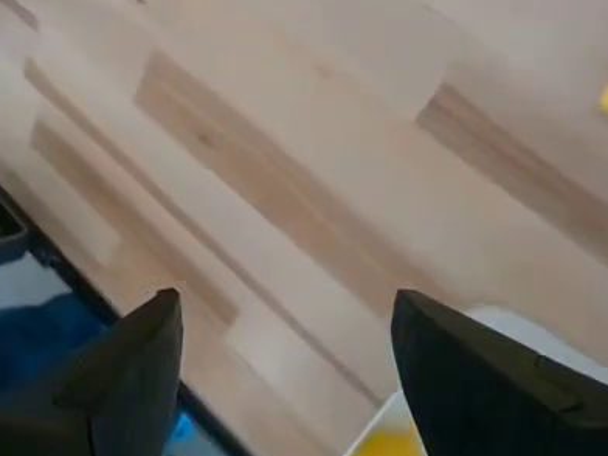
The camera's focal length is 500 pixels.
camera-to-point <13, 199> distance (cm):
38.6
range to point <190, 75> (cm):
28.9
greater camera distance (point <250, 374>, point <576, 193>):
point <250, 374>
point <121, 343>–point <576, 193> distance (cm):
20.8
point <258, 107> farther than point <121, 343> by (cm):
20.0
